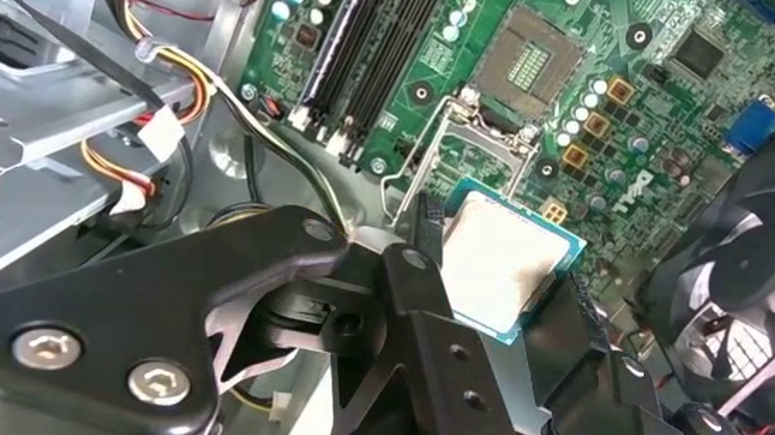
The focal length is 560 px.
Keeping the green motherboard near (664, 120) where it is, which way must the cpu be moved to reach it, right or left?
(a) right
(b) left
(a)
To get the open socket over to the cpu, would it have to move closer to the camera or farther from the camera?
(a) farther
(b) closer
(b)
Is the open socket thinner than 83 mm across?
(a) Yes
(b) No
(a)
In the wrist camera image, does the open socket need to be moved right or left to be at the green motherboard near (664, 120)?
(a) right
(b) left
(a)
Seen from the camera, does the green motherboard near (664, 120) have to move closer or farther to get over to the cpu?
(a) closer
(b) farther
(a)
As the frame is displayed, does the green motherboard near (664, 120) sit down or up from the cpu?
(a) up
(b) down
(a)
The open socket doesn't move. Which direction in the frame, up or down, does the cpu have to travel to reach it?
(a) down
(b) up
(b)
